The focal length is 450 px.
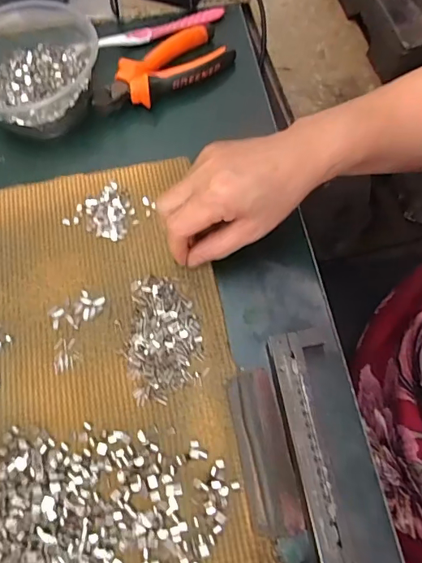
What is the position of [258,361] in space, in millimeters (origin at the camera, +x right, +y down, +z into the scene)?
(36, 61, 345)

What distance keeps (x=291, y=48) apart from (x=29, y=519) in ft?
1.676

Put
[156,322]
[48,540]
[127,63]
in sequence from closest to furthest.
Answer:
1. [48,540]
2. [156,322]
3. [127,63]

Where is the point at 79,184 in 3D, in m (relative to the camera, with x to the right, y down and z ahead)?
(-0.120, -0.088, 0.405)

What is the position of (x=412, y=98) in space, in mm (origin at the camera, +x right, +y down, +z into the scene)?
(148, -135, 337)

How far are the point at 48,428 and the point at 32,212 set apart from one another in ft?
0.615

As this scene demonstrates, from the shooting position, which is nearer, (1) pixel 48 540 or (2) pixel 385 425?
(1) pixel 48 540

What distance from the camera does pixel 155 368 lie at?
13.02 inches

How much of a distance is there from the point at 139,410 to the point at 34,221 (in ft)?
0.625

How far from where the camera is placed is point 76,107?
1.405 ft

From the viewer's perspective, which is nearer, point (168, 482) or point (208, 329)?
point (168, 482)

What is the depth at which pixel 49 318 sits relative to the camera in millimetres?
352

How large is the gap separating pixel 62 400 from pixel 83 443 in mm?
36

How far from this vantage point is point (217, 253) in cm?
34.9

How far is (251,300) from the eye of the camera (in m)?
0.363

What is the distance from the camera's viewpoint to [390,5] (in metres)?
0.453

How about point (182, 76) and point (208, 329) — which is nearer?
point (208, 329)

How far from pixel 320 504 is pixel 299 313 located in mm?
138

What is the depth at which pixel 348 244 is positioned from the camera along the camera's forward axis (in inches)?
47.93

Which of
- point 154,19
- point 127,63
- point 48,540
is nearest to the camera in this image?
point 48,540

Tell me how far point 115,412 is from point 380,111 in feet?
0.957

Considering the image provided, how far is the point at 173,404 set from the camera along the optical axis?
0.325 m

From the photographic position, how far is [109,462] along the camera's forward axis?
0.308 meters
